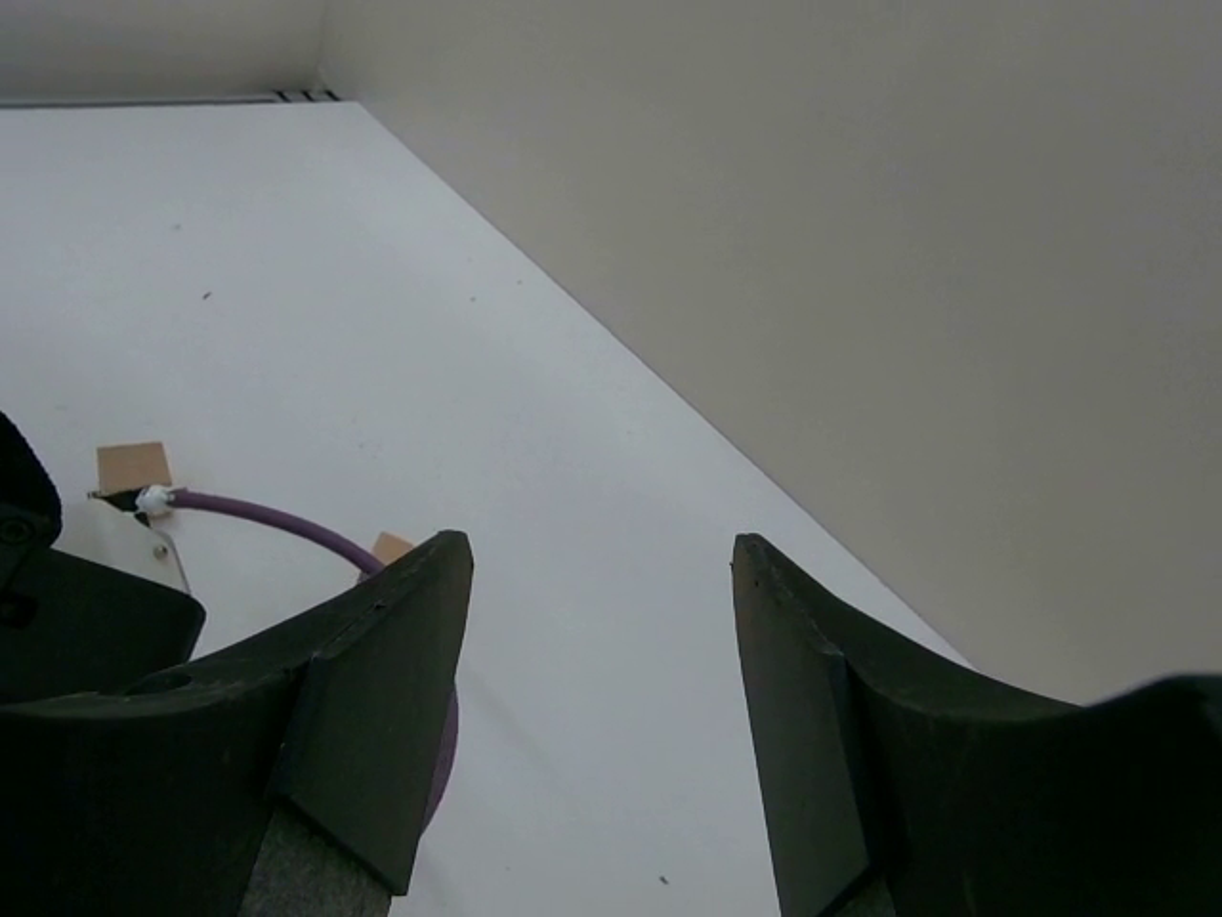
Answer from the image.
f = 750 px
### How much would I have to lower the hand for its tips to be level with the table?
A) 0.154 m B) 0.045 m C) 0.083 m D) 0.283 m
D

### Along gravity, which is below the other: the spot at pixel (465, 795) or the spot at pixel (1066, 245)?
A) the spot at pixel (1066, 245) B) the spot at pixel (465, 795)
B

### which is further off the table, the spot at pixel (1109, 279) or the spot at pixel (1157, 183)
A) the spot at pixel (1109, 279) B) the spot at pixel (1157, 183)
B

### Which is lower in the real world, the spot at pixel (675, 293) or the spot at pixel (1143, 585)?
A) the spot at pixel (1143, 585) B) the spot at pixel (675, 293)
B

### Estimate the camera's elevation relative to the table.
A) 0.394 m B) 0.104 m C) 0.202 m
A

